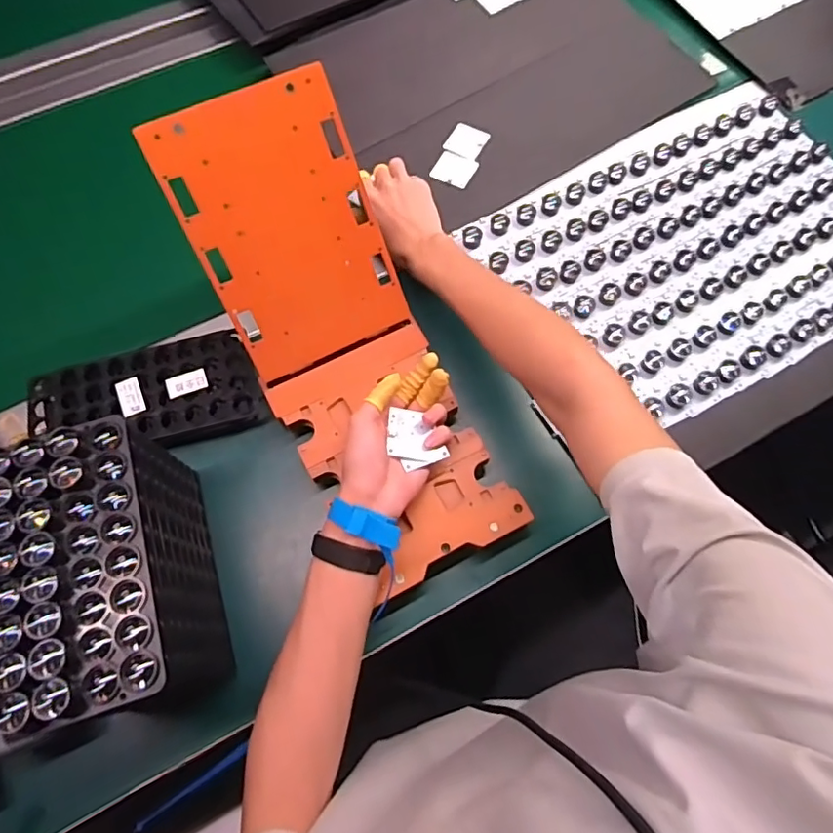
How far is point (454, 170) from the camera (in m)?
0.70
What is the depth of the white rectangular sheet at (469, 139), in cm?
72.6
